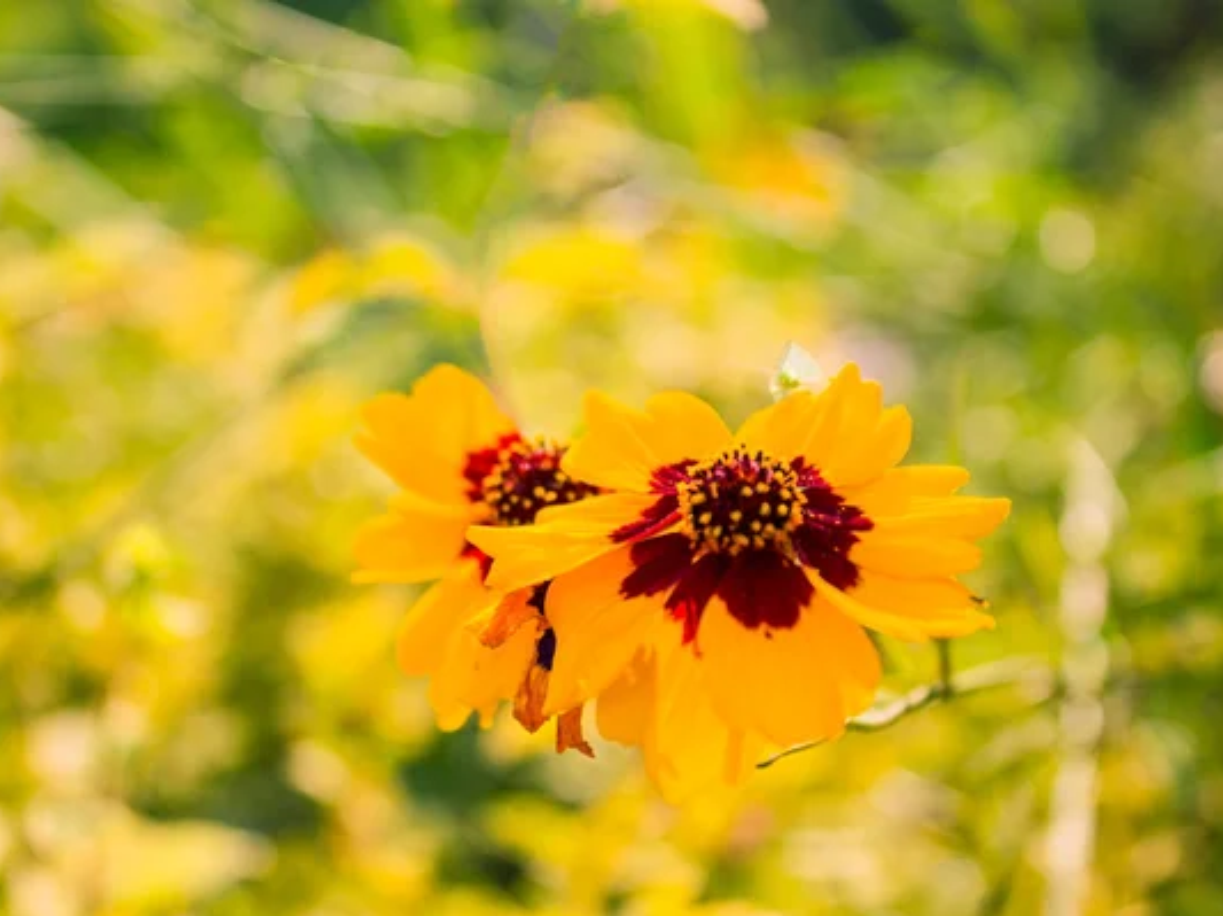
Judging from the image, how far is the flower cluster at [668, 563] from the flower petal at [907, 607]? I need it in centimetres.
Just about 1.7 centimetres.
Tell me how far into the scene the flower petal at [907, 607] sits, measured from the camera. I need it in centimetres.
Roughly 12.1 centimetres.
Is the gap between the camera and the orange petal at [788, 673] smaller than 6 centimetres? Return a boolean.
false
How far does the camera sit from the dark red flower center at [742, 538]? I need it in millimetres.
It's 130 millimetres away.
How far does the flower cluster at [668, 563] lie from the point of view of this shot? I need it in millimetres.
The flower cluster at [668, 563] sits about 129 millimetres away.
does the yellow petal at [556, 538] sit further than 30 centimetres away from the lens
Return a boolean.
false
